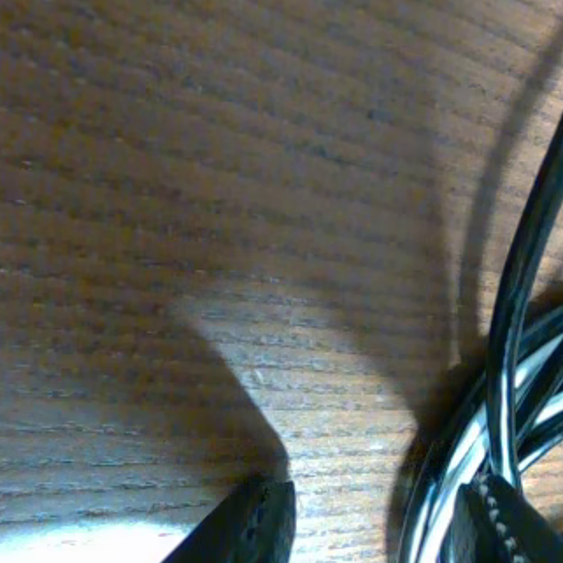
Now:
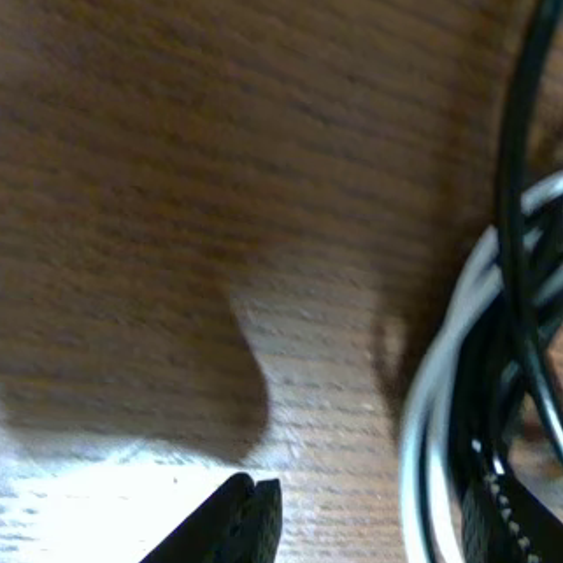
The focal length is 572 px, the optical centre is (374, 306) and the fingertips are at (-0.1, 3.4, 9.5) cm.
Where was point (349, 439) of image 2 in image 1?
[358, 480]
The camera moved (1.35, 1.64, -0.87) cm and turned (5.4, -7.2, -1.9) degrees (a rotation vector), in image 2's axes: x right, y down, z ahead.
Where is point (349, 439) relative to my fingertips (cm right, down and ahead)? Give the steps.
In image 1: (358, 480)
Lens distortion: small
With the camera's turn undone = (358, 480) rotated by (-5.4, 7.2, 1.9) degrees = (424, 542)
Parallax in y = 542 - 439 = 103 px
Pixels from centre = 542 - 306 = 236 px
Depth = (focal length * move down - pixels from centre * move ahead) / parallax = (572 * 1.64 - 236 * (-0.87)) / 103 = (938.08 - (-205.32)) / 103 = 1143.4 / 103 = 11.1 cm
Right of the camera = (x - centre x) * depth / focal length = (349 - 374) * 11.1 / 572 = -0.5 cm
Down from the camera = (y - centre y) * depth / focal length = (439 - 306) * 11.1 / 572 = 2.6 cm
From the fingertips = (right, down, depth) - fingertips = (-0.5, 2.6, 11.1) - (-0.1, 3.4, 9.5) = (-0.4, -0.8, 1.6) cm
Between the fingers? no
